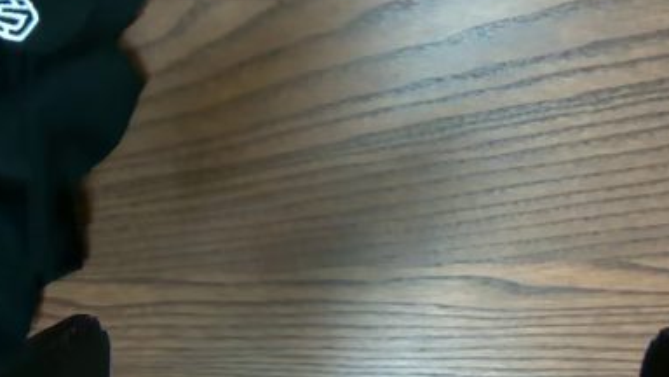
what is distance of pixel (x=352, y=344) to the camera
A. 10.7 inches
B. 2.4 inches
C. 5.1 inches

A

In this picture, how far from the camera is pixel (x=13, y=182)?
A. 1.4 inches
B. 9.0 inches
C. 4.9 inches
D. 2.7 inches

B

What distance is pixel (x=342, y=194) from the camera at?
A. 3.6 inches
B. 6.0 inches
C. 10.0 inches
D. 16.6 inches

C

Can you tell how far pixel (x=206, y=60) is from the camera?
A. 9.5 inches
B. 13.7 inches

A

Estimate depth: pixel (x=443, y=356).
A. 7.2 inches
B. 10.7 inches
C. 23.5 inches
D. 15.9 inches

B

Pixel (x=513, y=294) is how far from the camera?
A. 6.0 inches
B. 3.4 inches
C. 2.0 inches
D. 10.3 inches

D

